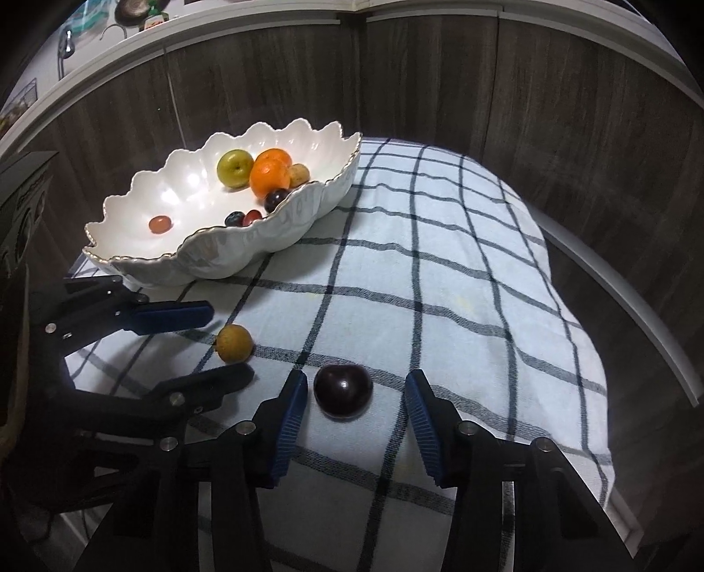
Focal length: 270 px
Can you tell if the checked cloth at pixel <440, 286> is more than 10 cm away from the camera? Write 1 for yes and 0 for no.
1
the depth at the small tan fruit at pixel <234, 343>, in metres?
0.139 m
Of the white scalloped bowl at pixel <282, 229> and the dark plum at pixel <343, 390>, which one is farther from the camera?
the white scalloped bowl
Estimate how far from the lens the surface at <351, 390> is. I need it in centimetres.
11.7 cm
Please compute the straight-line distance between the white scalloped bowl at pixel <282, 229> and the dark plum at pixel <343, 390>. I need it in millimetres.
102 mm
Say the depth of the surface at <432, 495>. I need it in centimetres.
9.6 cm
